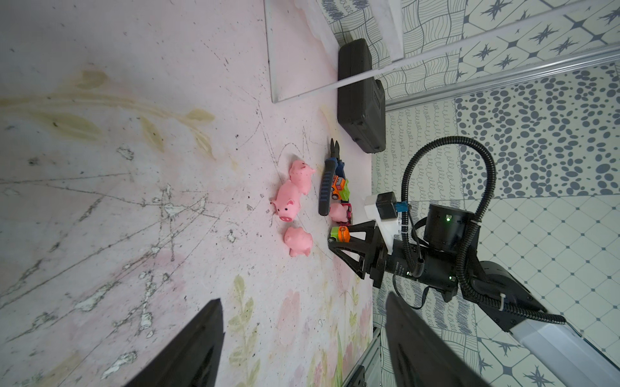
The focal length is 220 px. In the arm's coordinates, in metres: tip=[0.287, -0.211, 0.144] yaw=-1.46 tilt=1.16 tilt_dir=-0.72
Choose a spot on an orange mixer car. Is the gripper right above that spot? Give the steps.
Orange mixer car: at (340, 233)
Where the gripper would land: (152, 281)
Gap right in the image ≈ 0.304 m
Gap up in the image ≈ 0.034 m
Image right, in the arm's axes = (cos(yaw), sin(yaw)) = (cos(-1.46), sin(-1.46)) = (0.111, -0.994)
Image up, in the arm's axes = (-sin(yaw), cos(yaw)) = (0.994, 0.111)
Move = gap right × image right + gap up × image up = 0.304 × (0.111, -0.994) + 0.034 × (0.994, 0.111) = (0.068, -0.298) m
Target = tip + move = (0.287, -0.211) + (0.068, -0.298) = (0.355, -0.509) m
Distance to move = √(0.068² + (-0.298)²) = 0.306 m
Lined up (within 0.02 m)? 0.306 ≥ 0.02, so no
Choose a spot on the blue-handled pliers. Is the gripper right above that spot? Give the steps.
Blue-handled pliers: at (326, 188)
Where the gripper would land: (152, 281)
Gap right in the image ≈ 0.264 m
Gap up in the image ≈ 0.110 m
Image right, in the arm's axes = (cos(yaw), sin(yaw)) = (cos(-1.46), sin(-1.46)) = (0.111, -0.994)
Image up, in the arm's axes = (-sin(yaw), cos(yaw)) = (0.994, 0.111)
Move = gap right × image right + gap up × image up = 0.264 × (0.111, -0.994) + 0.110 × (0.994, 0.111) = (0.139, -0.250) m
Target = tip + move = (0.287, -0.211) + (0.139, -0.250) = (0.426, -0.461) m
Distance to move = √(0.139² + (-0.250)²) = 0.286 m
Lined up (within 0.02 m)? 0.286 ≥ 0.02, so no
